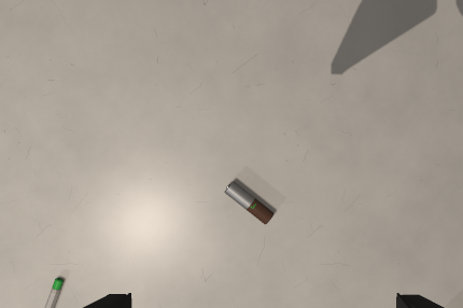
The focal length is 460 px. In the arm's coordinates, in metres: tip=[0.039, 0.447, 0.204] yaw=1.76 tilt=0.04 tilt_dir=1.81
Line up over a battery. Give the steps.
Battery: pixel (249, 203)
Spot straight below the gripper: (250, 185)
Offset right in the picture ≈ -0.002 m
Offset up in the picture ≈ -0.015 m
Picture right, in the arm's axes = (cos(yaw), sin(yaw)) = (cos(1.76), sin(1.76)) = (-0.188, 0.982)
Picture up, in the arm's axes = (-sin(yaw), cos(yaw)) = (-0.982, -0.188)
Move = offset right · picture right + offset up · picture up = -0.002 · (-0.188, 0.982) + (-0.015) · (-0.982, -0.188) = (0.015, 0.001) m
Goal = tip + move = (0.039, 0.447) + (0.015, 0.001) = (0.054, 0.448) m
Length of the move = √(0.015² + 0.001²) = 0.015 m
Lined up to begin with (within 0.02 m)? 0.015 < 0.02, so yes
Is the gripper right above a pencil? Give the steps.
Pencil: pixel (50, 303)
Spot straight below the gripper: (250, 185)
Offset right in the picture ≈ -0.194 m
Offset up in the picture ≈ -0.114 m
Picture right, in the arm's axes = (cos(yaw), sin(yaw)) = (cos(1.76), sin(1.76)) = (-0.188, 0.982)
Picture up, in the arm's axes = (-sin(yaw), cos(yaw)) = (-0.982, -0.188)
Move = offset right · picture right + offset up · picture up = -0.194 · (-0.188, 0.982) + (-0.114) · (-0.982, -0.188) = (0.148, -0.169) m
Goal = tip + move = (0.039, 0.447) + (0.148, -0.169) = (0.187, 0.278) m
Length of the move = √(0.148² + (-0.169)²) = 0.225 m
Lined up (within 0.02 m)? 0.225 ≥ 0.02, so no
